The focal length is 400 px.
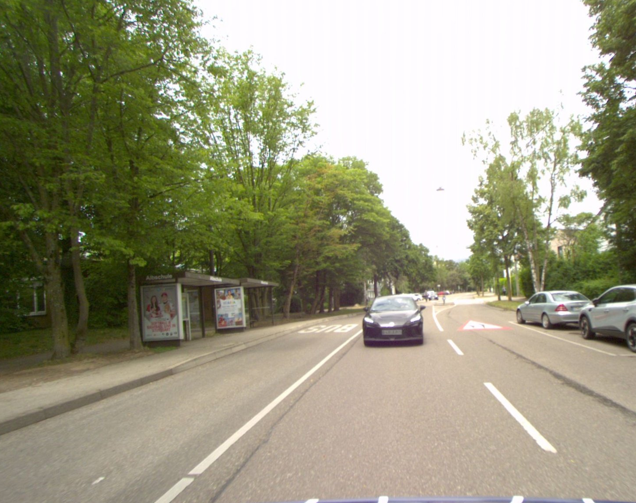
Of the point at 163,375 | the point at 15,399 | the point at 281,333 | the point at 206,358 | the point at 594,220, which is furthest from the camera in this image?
the point at 594,220

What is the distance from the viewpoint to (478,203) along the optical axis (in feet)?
119

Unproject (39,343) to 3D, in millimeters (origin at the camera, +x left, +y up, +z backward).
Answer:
(10561, -3697, -17293)

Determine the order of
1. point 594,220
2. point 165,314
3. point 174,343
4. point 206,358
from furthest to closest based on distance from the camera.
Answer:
point 594,220 → point 165,314 → point 174,343 → point 206,358

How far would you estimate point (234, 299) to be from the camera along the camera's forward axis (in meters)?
19.2

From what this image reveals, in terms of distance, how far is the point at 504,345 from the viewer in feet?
36.5

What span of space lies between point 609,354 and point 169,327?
45.4ft

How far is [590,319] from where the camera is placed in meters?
9.93

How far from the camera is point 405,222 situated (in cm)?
5948

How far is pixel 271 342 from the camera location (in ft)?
48.5

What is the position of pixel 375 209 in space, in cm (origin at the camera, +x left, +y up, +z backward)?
(-488, 332, -3200)

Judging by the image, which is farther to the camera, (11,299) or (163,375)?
(11,299)

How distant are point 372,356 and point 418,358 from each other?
127 cm

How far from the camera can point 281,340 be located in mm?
15485

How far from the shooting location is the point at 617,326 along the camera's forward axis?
8.52m

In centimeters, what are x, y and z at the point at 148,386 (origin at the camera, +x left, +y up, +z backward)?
(317, -263, -809)

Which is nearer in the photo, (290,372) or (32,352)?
(290,372)

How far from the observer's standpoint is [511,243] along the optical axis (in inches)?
1296

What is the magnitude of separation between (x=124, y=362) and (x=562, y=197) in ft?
84.1

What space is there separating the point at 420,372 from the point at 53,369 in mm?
9145

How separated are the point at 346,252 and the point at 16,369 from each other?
2185 cm

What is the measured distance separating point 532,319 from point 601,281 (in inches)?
444

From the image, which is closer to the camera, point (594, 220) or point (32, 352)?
point (32, 352)
